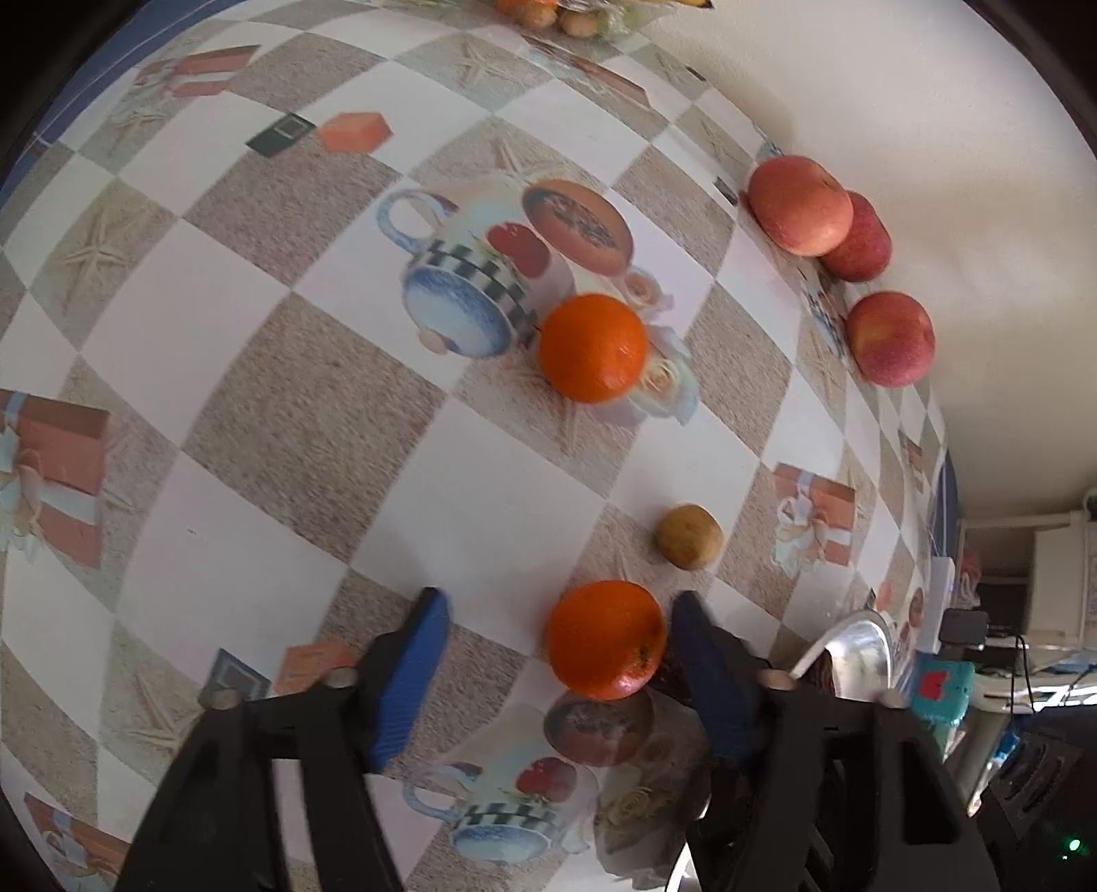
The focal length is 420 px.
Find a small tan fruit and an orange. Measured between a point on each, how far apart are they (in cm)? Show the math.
Small tan fruit: at (687, 537), depth ≈ 14.8 cm
Orange: at (607, 630), depth ≈ 11.8 cm
Difference in the image plane ≈ 4.0 cm
Depth difference = 14.8 - 11.8 = 3.0 cm
Total distance = √(difference in the image plane² + depth difference²) = √(4.0² + 3.0²) = 5.0 cm
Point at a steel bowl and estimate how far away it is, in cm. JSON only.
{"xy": [858, 646], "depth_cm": 22.0}
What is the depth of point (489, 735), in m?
0.130
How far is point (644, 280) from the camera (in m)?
0.168
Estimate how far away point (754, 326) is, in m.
0.195
